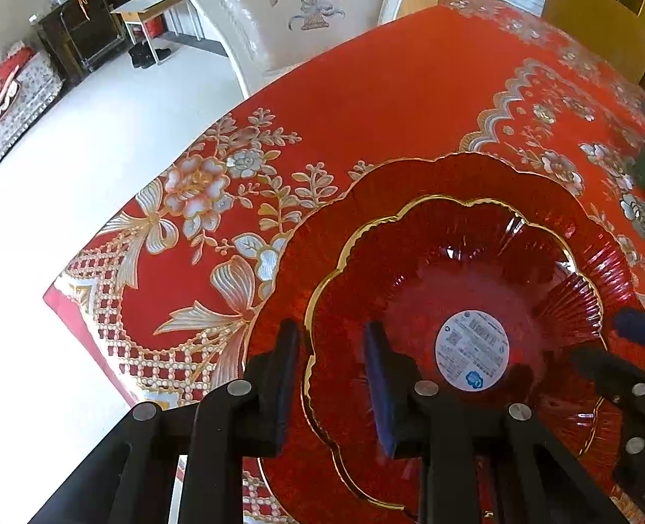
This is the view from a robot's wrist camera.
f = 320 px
When you look at this photo, can you tell me which of the two, the red floral tablecloth at pixel 384,89 or the spot at 440,169, is positioned farther away from the camera that took it? the red floral tablecloth at pixel 384,89
Relative to the camera, is the spot at 227,6 nearer than the larger red scalloped plate at pixel 435,175? Return a boolean. false
Which object, the spot at 182,134 or the spot at 565,160, has more distance to the camera? the spot at 182,134
How far apart are the red floral tablecloth at pixel 384,89 and the larger red scalloped plate at pixel 435,175 in real space, point to point? Use cm. Roughly is fine. 14 centimeters
Does the spot at 436,144 or the spot at 322,344 sit farther from the camera? the spot at 436,144
In this picture, how far from the camera is the spot at 169,48? Use cm. Roughly is fine. 179 centimeters
